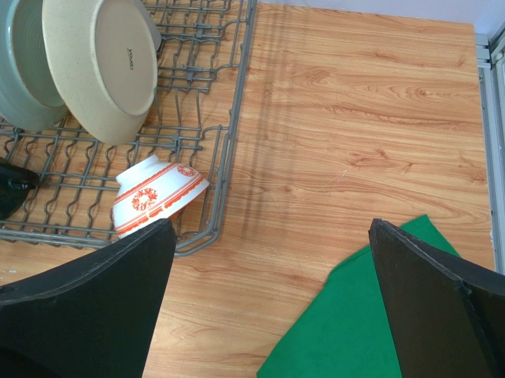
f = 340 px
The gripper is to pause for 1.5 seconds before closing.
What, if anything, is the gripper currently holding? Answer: The gripper does not appear to be holding anything, as its two dark fingers are apart with nothing between them in their grasp.
teleop here, will the bowl at (159, 194) fit between the pads at 60 millimetres open? Answer: no
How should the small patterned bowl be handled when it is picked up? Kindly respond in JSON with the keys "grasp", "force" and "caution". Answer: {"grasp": "Pinch the bowl across its rim or wall", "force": "gentle but secure", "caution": "Lift it clear of the wires and avoid striking the neighbouring crockery"}
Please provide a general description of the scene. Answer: A wire dish rack stands on a wood-grain surface at the upper left and holds several pieces of pale crockery, including a small bowl with a reddish pattern. A green cloth lies at the lower right, and two dark gripper fingers enter from the lower corners. The middle of the surface is largely clear.
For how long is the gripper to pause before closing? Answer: The gripper is to pause for 1.5 seconds before closing.
